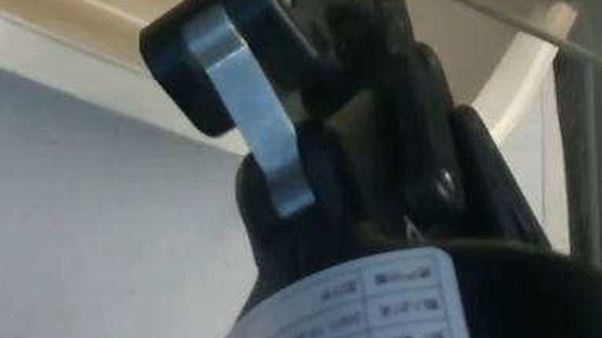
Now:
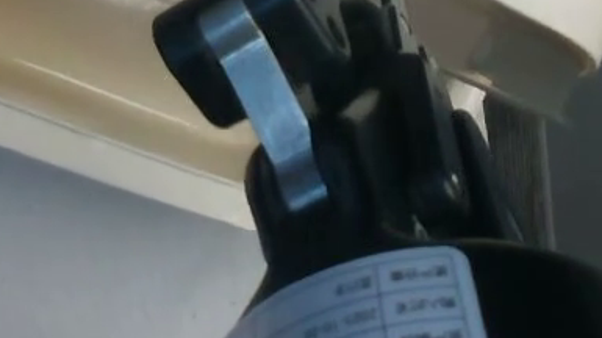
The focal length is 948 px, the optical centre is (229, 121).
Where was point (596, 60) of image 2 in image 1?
out of view
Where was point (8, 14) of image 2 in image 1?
out of view
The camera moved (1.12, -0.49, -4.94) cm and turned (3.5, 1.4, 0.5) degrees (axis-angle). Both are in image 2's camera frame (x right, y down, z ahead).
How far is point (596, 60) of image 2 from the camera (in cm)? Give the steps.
In image 1: out of view, so can't triangulate
Depth ~ 35.4 cm
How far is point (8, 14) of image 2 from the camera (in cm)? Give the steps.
In image 1: out of view, so can't triangulate
Depth ~ 52.9 cm
